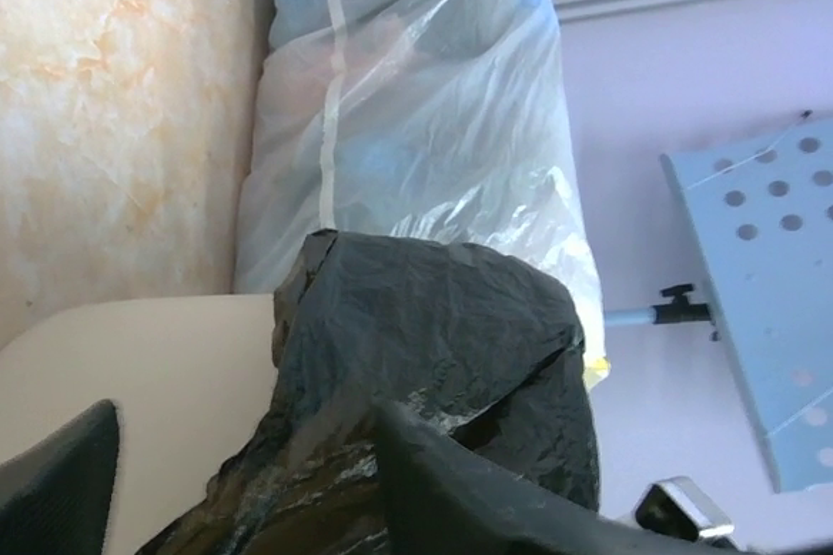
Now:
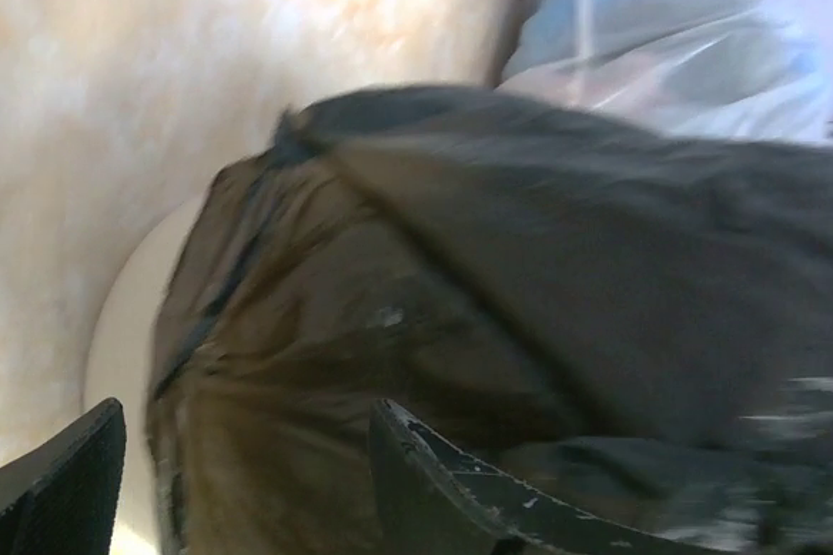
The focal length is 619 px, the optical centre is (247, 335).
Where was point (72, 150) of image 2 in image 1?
out of view
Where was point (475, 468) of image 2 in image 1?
on the gripper
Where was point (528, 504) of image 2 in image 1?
on the gripper
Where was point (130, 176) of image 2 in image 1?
out of view
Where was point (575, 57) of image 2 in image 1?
[331, 25]
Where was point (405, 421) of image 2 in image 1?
on the gripper
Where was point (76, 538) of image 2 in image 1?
on the gripper
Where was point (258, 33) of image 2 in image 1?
out of view
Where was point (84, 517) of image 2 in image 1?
on the gripper
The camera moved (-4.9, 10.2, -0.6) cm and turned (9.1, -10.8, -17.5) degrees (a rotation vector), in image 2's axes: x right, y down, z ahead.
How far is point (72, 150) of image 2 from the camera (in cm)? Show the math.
Match in image 1: out of view, so can't triangulate
Depth ≈ 25.3 cm
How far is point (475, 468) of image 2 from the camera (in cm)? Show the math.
Match in image 1: it moves with the camera, so can't triangulate
Depth ≈ 10.1 cm
